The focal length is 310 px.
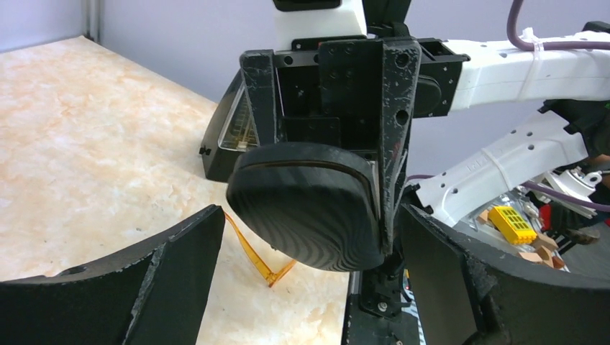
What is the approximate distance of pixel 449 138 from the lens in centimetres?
70.9

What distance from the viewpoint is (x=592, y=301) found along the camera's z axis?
1.84 inches

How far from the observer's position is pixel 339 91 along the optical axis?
20.8cm

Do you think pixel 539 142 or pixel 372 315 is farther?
pixel 372 315

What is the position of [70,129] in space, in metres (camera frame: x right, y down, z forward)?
(-0.373, -0.067, 0.478)

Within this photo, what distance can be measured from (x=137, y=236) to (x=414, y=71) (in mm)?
383

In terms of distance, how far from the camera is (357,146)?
0.782ft

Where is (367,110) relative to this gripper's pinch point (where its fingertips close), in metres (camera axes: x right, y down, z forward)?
(0.040, -0.062, 0.065)

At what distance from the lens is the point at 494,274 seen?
0.072 metres

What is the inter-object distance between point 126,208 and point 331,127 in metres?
0.341

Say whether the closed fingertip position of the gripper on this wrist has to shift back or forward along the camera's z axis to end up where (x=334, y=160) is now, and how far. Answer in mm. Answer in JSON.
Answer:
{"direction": "back", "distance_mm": 35}

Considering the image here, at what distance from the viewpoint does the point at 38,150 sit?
1.404 feet

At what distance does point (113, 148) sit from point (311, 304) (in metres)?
0.385

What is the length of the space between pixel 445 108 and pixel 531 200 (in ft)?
3.158

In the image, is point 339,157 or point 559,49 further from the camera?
point 559,49

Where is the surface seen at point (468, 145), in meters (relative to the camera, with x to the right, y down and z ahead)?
(0.362, -0.062, 0.705)

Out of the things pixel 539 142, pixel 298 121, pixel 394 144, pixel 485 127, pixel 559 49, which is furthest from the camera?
pixel 485 127

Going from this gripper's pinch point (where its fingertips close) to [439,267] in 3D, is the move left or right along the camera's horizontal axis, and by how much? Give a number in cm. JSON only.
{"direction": "right", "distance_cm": 4.2}

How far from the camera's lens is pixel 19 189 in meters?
0.378

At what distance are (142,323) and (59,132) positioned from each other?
52.4cm

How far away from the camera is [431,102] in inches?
11.12

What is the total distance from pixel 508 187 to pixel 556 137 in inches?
3.08

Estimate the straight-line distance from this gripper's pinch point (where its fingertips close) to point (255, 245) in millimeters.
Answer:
334

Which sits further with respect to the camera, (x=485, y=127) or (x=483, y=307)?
(x=485, y=127)

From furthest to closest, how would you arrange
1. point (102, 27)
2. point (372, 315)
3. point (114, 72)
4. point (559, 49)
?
point (102, 27)
point (114, 72)
point (372, 315)
point (559, 49)

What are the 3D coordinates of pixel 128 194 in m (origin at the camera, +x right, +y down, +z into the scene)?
(-0.257, 0.031, 0.437)

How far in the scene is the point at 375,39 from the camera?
18.8 centimetres
